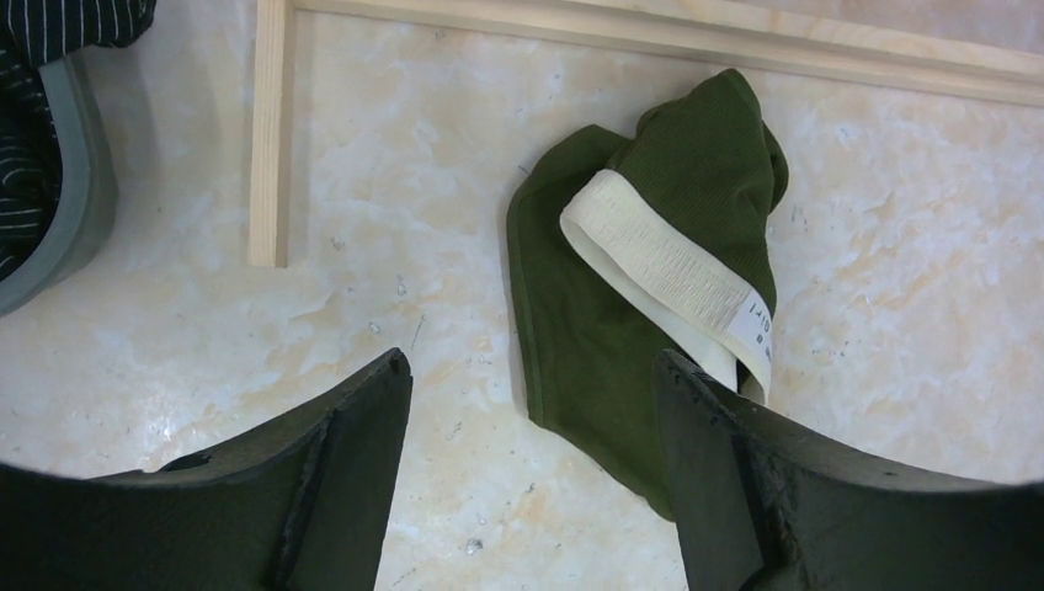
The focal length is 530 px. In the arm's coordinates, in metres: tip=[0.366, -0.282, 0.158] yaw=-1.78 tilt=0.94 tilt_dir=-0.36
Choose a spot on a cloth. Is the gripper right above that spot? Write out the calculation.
Cloth: at (48, 27)
Spot straight below the gripper: (477, 344)
Gap right in the picture ≈ -0.162 m
Gap up in the picture ≈ 0.116 m
Picture right, in the arm's axes = (cos(yaw), sin(yaw)) = (cos(-1.78), sin(-1.78)) = (-0.208, -0.978)
Picture up, in the arm's axes = (-sin(yaw), cos(yaw)) = (0.978, -0.208)
Move = gap right × picture right + gap up × picture up = -0.162 × (-0.208, -0.978) + 0.116 × (0.978, -0.208) = (0.147, 0.134) m
Target = tip + move = (0.366, -0.282) + (0.147, 0.134) = (0.513, -0.148) m
Distance to move = √(0.147² + 0.134²) = 0.199 m
Lined up (within 0.02 m)? 0.199 ≥ 0.02, so no
